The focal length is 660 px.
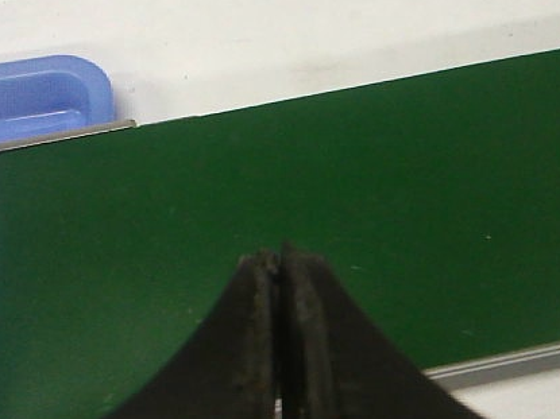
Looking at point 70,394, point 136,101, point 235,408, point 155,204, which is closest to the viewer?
point 235,408

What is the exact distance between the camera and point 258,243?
312 mm

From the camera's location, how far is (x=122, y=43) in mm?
433

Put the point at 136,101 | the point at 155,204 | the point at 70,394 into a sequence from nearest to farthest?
the point at 70,394 < the point at 155,204 < the point at 136,101

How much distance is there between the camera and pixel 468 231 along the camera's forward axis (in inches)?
12.17

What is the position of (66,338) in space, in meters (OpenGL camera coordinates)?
(-0.094, -0.056, -0.298)

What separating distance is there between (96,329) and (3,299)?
47 millimetres

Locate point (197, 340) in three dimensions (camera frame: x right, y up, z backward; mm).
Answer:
(-11, -17, -88)

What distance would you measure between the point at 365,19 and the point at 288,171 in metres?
0.159

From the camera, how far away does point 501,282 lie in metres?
0.300

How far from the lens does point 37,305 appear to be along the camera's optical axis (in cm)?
30.5

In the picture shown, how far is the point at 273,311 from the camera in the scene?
0.104 metres

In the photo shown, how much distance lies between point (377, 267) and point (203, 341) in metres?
0.223

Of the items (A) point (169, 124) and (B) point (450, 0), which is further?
(B) point (450, 0)

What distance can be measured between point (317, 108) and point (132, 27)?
0.171 meters

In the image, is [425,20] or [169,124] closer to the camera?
[169,124]

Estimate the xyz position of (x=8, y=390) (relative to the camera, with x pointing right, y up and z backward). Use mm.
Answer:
(-115, -76, -291)

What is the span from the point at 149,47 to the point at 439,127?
20.5 cm

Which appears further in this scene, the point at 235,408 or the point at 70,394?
the point at 70,394

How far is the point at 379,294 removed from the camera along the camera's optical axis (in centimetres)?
30.0

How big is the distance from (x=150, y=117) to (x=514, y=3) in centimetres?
24.9

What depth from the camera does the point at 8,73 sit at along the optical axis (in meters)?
0.395

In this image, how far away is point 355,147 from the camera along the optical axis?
1.076 ft
